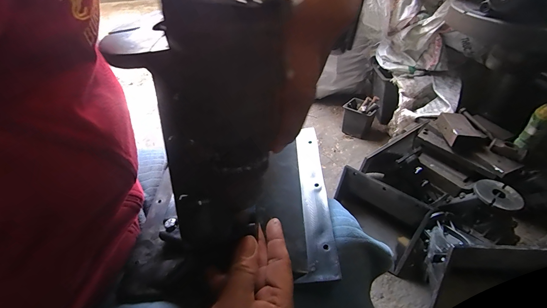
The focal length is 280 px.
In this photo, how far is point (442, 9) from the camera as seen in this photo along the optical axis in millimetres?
1025

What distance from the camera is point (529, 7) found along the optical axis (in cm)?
66.1

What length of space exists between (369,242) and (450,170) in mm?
884

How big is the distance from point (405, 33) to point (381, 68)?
0.584 feet

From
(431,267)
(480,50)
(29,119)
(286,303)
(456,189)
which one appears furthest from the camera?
(480,50)

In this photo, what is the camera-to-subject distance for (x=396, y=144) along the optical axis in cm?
87.0

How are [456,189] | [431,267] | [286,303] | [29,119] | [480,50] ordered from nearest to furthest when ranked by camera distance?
[29,119]
[286,303]
[431,267]
[456,189]
[480,50]

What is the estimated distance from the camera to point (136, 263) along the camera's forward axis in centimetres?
31.3

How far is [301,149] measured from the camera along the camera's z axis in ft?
1.35

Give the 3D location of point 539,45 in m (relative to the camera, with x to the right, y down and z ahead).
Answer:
(0.652, -0.266, 0.681)

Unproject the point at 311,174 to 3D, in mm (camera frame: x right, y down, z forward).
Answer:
(50, 28, 371)

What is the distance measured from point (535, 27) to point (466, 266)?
23.54 inches

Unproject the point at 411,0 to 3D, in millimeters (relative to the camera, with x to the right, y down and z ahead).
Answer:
(536, -598, 1082)

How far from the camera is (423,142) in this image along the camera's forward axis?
1.07 m

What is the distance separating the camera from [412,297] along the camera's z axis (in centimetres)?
73.7

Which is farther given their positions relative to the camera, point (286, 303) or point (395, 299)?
point (395, 299)

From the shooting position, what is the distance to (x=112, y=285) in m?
0.30

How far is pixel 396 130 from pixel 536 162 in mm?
556

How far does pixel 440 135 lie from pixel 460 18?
43.0cm

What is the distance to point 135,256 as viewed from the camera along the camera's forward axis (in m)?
0.32

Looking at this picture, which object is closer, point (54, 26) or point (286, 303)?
point (54, 26)

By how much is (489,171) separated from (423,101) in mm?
413

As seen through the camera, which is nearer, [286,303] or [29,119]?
[29,119]
